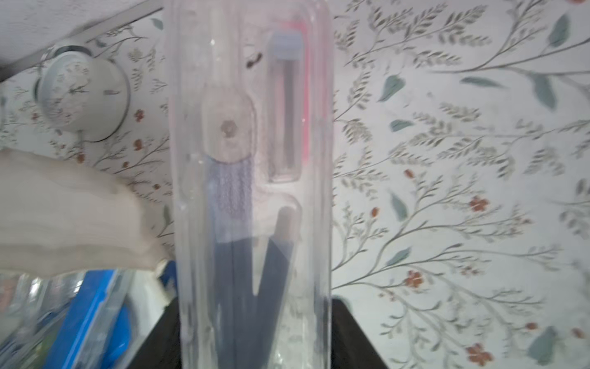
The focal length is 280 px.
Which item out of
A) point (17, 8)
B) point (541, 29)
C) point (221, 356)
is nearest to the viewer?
point (221, 356)

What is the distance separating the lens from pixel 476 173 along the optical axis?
0.975 feet

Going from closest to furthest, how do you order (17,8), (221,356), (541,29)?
(221,356), (541,29), (17,8)

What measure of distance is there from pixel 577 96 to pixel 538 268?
0.494ft

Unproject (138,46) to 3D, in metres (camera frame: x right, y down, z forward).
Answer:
(-0.234, -0.192, 0.371)

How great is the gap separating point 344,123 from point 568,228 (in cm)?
21.3

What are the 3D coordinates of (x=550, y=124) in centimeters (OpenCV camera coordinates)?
(23.4, -5.4, 28.9)

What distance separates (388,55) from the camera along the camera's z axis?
0.313 meters

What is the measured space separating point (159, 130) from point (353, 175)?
10.29 inches

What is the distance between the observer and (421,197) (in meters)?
0.304

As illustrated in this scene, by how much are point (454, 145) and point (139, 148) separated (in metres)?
0.384

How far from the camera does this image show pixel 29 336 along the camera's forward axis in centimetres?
30.5

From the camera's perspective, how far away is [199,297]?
2.63 inches

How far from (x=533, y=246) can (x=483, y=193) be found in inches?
2.25

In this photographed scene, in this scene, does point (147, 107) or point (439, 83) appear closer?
point (439, 83)

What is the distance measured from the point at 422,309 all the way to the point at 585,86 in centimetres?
24.3

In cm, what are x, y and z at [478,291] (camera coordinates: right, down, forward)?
(16.9, 9.2, 29.6)

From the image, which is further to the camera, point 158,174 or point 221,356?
point 158,174

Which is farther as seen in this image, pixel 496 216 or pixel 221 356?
pixel 496 216

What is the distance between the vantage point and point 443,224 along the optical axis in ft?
0.987

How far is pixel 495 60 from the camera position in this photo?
0.974ft

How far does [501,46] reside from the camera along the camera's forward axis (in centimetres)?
29.7

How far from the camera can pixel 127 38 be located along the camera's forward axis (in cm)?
37.6
